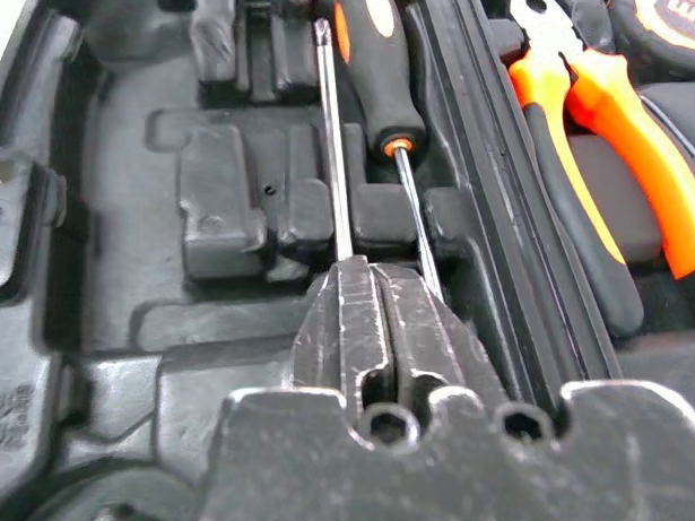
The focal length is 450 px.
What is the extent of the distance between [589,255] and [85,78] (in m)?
0.174

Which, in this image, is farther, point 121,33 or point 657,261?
point 121,33

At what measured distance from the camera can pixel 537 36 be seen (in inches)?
6.54

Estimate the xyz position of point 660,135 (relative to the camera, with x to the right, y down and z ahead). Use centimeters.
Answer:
(10.3, -4.1, 14.7)

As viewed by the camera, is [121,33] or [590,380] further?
[121,33]

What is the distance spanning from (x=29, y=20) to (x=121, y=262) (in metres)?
0.087

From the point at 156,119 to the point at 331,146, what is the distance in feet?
0.217

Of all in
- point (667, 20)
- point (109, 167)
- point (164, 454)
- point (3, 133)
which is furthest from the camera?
point (667, 20)

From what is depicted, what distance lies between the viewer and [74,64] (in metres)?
0.148

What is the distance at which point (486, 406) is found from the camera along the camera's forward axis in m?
0.066

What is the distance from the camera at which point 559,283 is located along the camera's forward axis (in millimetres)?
121

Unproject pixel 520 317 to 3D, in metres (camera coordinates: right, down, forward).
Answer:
(0.045, 0.015, 0.116)

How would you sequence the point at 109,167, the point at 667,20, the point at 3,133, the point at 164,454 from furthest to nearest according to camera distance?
the point at 667,20 > the point at 109,167 > the point at 3,133 > the point at 164,454

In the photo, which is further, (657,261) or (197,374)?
(657,261)

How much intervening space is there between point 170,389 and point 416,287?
62mm

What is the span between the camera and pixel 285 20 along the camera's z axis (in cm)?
17.0

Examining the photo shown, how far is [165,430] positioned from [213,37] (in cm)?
13.0

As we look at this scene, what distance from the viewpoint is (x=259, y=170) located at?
0.464 ft

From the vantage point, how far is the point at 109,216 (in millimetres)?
138

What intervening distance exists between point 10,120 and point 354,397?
13.1 cm

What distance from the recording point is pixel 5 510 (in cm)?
9.0

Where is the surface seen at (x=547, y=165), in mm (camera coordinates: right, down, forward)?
(62, -29, 139)

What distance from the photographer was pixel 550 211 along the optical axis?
0.423ft
